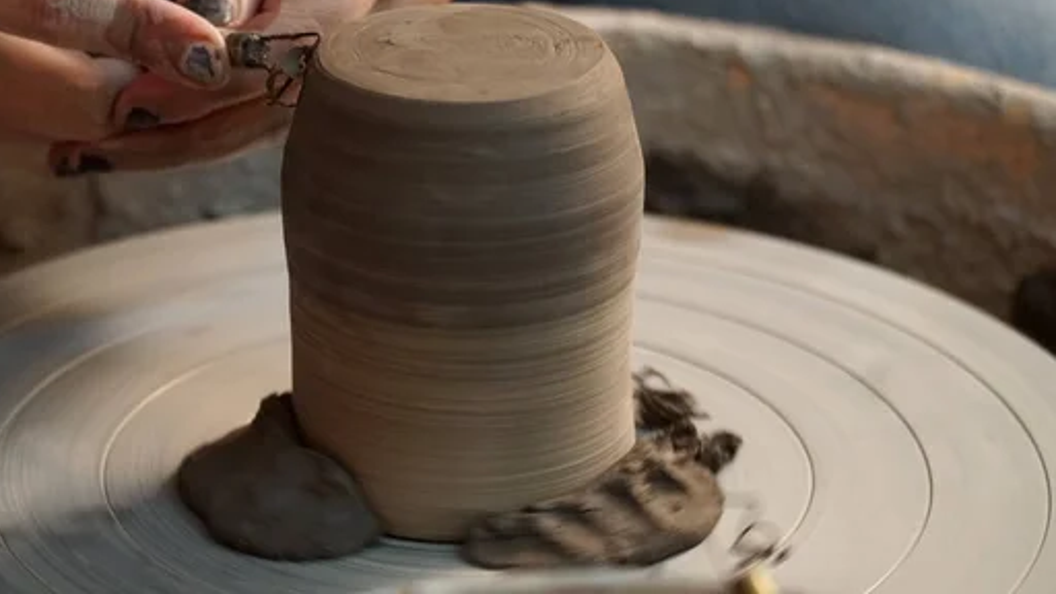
How wide is the clay pot, for grasping purposes?
[a] 5.1 inches [b] 3.3 inches [c] 7.9 inches
Answer:
[b] 3.3 inches
How long is the clay pot, as best you can tell?
[a] 18.6 inches [b] 2.6 inches [c] 9.6 inches [d] 5.0 inches
Answer:
[d] 5.0 inches
Let me know the depth of the clay pot.
[a] 120.8 inches [b] 24.9 inches [c] 71.4 inches [d] 42.2 inches
Answer:
[b] 24.9 inches
